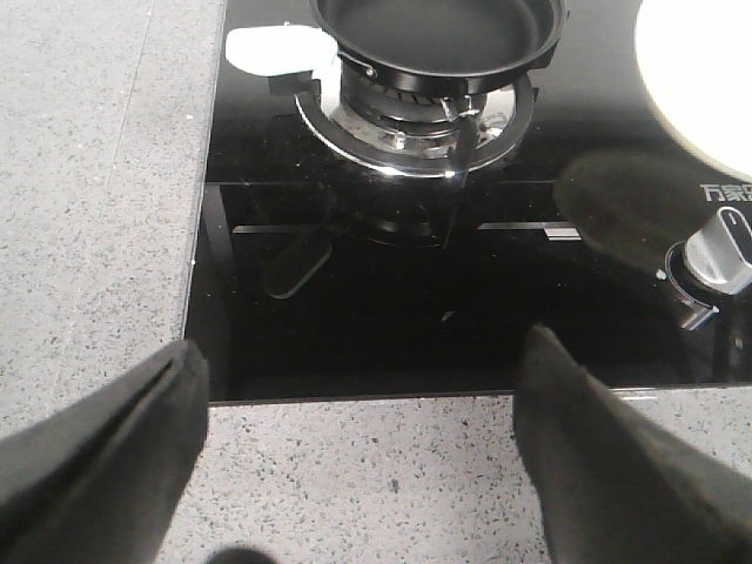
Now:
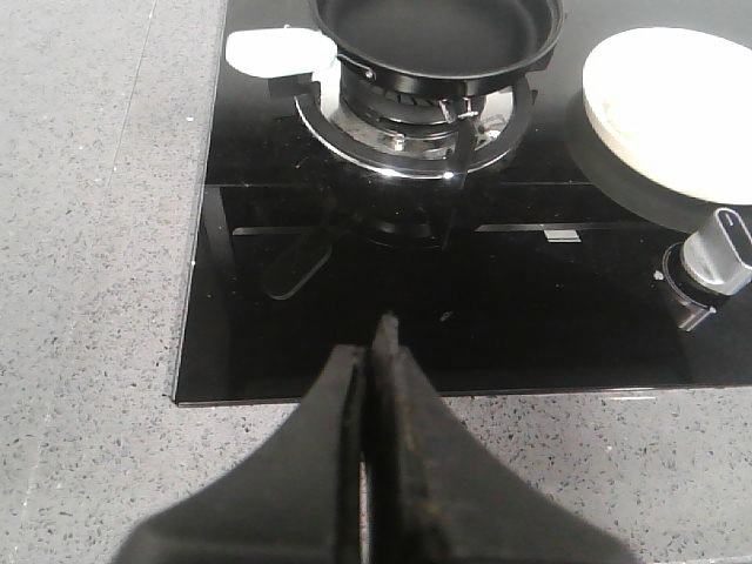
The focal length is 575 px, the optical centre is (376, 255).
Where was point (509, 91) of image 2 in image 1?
[510, 89]
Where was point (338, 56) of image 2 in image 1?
[339, 54]
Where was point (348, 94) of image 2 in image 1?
[349, 92]
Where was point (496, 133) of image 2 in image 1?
[497, 131]
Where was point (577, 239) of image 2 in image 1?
[578, 237]
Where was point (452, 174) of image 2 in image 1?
[453, 173]
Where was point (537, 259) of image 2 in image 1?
[538, 257]
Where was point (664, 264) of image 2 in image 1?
[667, 264]
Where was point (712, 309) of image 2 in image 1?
[715, 309]
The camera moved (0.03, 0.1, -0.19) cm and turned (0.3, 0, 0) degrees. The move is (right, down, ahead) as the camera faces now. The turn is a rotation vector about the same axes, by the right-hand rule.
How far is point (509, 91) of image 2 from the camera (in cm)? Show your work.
Same point in image 1: (510, 89)
Lens distortion: small
With the camera's turn undone = (510, 89) rotated by (-0.3, 0, 0) degrees = (510, 92)
Shift in x = 510 − 509 = 1 px, too small to triangulate
Depth ≈ 44.8 cm
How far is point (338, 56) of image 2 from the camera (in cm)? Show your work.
Same point in image 1: (339, 54)
Lens distortion: small
With the camera's turn undone = (339, 54) rotated by (-0.3, 0, 0) degrees = (339, 57)
Shift in x = 339 − 338 = 1 px, too small to triangulate
Depth ≈ 34.9 cm
